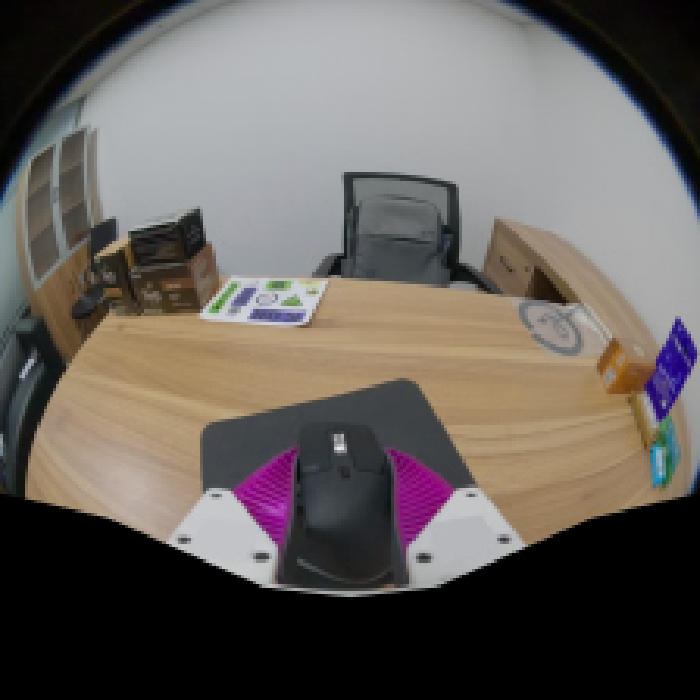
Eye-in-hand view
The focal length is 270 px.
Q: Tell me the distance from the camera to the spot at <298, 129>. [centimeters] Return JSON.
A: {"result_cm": 110.5}
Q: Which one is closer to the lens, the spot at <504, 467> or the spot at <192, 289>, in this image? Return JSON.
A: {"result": "spot at <504, 467>"}
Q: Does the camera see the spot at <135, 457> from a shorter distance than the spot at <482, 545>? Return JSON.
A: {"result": false}
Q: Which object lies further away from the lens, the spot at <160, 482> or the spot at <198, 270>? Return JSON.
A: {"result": "spot at <198, 270>"}
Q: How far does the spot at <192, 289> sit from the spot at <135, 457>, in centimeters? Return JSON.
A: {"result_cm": 28.4}
